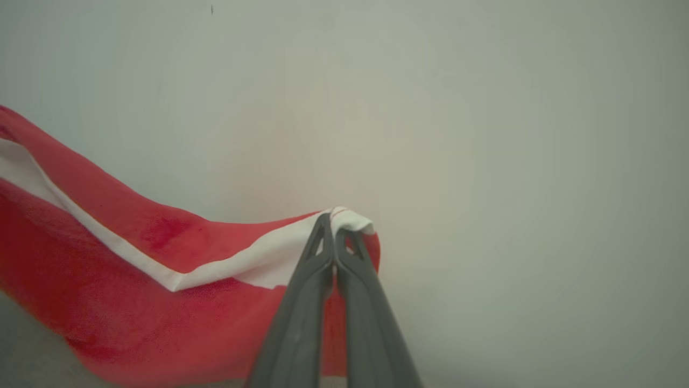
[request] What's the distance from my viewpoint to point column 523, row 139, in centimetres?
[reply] Roughly 27.2 centimetres.
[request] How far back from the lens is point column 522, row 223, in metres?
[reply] Roughly 0.299 metres.
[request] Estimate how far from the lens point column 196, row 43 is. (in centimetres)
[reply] Roughly 37.5 centimetres.
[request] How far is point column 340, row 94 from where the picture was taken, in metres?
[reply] Roughly 0.325 metres.
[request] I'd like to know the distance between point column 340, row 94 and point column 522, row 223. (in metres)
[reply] Roughly 0.263 metres.
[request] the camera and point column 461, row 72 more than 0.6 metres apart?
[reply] No.
